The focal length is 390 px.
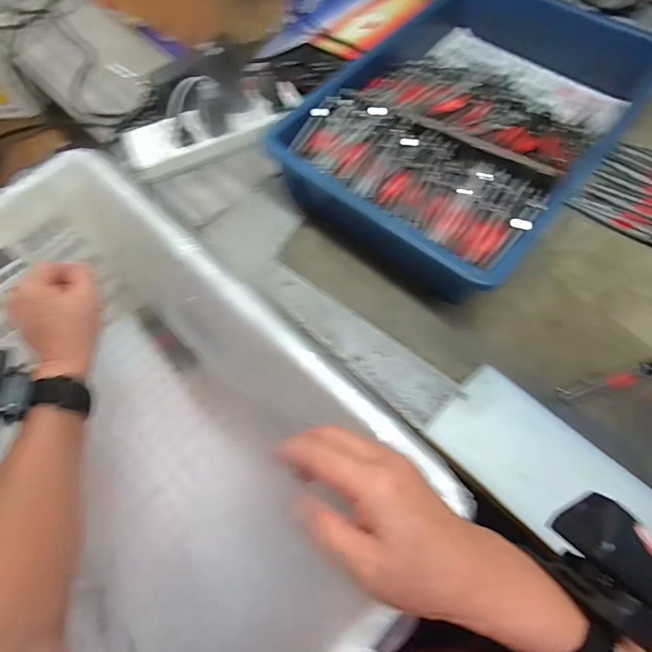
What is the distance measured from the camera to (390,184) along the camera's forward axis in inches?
16.29

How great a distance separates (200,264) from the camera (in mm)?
328

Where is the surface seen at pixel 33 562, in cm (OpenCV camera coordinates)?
(-19.0, 15.3, 24.2)

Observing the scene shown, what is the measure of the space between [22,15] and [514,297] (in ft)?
2.938

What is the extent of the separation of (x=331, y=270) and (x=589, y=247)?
283mm

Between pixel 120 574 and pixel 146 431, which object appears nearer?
pixel 120 574

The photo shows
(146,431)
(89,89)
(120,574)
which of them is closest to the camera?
(120,574)

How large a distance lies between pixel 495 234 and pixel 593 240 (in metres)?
0.155

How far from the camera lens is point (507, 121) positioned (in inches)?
18.38

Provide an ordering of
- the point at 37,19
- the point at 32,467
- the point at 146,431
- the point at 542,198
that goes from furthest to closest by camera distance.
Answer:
the point at 37,19, the point at 146,431, the point at 542,198, the point at 32,467

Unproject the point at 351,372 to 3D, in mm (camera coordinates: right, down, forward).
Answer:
(24, 46, 389)

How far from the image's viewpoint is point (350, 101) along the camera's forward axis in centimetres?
44.4

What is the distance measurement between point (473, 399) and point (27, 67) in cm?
80.3

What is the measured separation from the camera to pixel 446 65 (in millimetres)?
484

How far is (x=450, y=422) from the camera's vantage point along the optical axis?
368mm

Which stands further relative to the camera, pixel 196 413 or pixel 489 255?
pixel 196 413

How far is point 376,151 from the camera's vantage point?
42.2cm

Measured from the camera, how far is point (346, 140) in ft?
1.414

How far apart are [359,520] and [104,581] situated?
1.298 ft

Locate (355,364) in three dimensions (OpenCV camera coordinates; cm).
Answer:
(2.8, 3.8, 39.5)

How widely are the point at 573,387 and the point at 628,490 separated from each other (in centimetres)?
9.1

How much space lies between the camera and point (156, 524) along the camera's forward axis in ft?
1.509

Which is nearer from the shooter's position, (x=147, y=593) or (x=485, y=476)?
(x=485, y=476)
